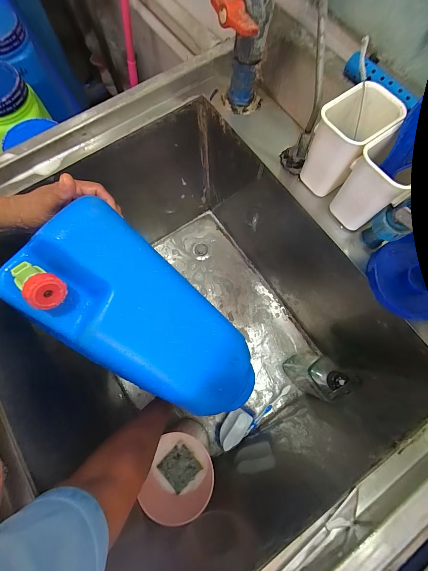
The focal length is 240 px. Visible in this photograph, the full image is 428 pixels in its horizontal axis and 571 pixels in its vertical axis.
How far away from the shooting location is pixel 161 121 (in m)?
0.458

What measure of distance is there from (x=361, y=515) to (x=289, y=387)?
1.307ft

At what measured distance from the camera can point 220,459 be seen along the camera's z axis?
2.114 ft

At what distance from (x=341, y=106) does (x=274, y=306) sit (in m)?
0.526

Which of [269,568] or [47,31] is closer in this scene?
[269,568]

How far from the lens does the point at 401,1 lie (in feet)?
0.999

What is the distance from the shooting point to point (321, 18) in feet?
0.920

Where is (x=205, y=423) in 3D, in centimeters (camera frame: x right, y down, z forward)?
(-2.4, 37.8, 66.6)

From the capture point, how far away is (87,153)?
0.437m

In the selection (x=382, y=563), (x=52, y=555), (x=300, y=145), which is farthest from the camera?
(x=300, y=145)

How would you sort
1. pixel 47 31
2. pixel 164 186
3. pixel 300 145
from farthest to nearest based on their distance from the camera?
pixel 47 31 → pixel 164 186 → pixel 300 145

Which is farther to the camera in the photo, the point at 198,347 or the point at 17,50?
the point at 17,50

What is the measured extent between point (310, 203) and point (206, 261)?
433mm

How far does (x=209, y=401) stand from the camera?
1.292 ft

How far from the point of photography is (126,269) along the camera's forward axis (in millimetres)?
320

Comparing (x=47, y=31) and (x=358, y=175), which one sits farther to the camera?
(x=47, y=31)

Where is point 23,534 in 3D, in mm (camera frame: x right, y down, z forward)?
(-143, 187, 183)

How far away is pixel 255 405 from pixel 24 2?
1473mm

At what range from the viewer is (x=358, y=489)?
0.285 meters

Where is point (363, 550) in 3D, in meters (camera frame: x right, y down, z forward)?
(0.155, 0.274, 0.252)

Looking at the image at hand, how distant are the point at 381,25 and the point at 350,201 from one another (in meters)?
0.241

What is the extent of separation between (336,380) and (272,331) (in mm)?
273

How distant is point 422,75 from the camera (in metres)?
0.325
